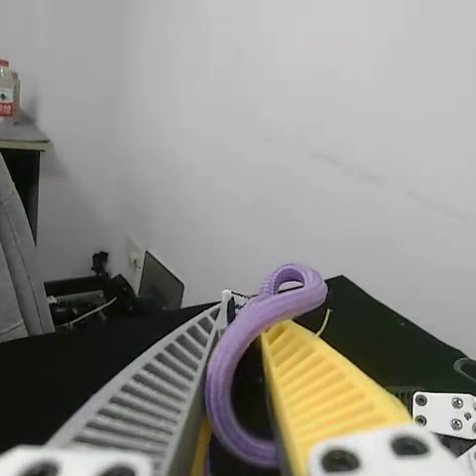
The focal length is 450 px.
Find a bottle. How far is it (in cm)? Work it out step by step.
Location: (3, 79)
Endpoints: (4, 59), (4, 122)
Apparent size = 122 − 59 = 63 px
Real size ≈ 24.7 cm
Depth = focal length × real size / apparent size = 450 × 24.7 / 63 = 176.4 cm
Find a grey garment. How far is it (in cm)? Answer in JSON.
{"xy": [12, 307], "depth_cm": 74.2}
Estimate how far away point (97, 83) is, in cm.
182.5
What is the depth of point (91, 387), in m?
0.561
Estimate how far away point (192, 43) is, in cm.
140.9
